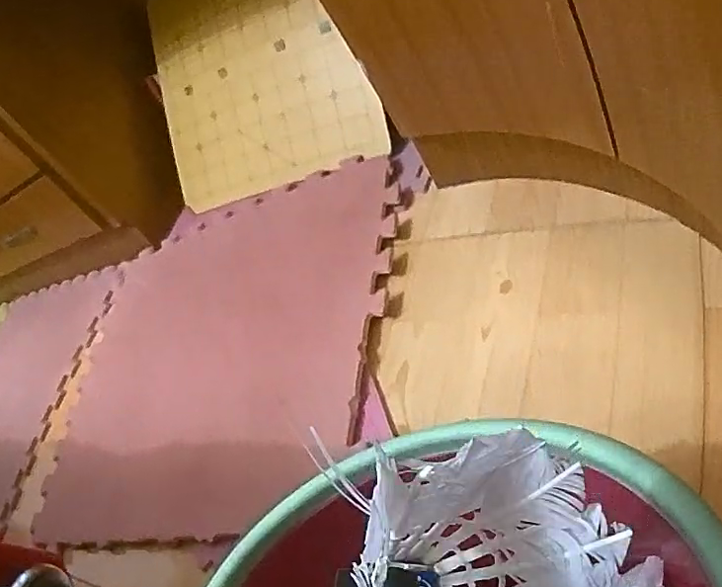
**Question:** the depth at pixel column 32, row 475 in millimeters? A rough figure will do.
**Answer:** 913 mm

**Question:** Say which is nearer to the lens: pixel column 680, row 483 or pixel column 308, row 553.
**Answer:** pixel column 680, row 483

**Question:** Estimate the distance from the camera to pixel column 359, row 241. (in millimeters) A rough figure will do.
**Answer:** 802 mm

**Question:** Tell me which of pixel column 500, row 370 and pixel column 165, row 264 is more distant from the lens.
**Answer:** pixel column 165, row 264

